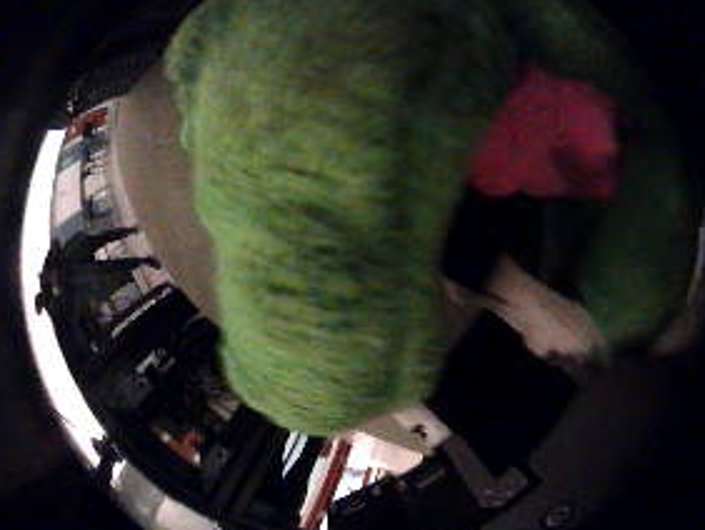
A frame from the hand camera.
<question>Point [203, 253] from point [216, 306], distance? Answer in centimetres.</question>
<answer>The distance is about 7.4 cm.</answer>
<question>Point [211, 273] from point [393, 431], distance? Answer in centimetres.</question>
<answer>The distance is about 24.6 cm.</answer>
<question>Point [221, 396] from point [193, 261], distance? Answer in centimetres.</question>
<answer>The distance is about 64.9 cm.</answer>
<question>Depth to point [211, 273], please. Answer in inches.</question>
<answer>It's roughly 5.2 in from the lens.</answer>
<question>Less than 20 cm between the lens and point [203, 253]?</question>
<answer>yes</answer>
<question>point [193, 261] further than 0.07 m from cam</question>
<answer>yes</answer>
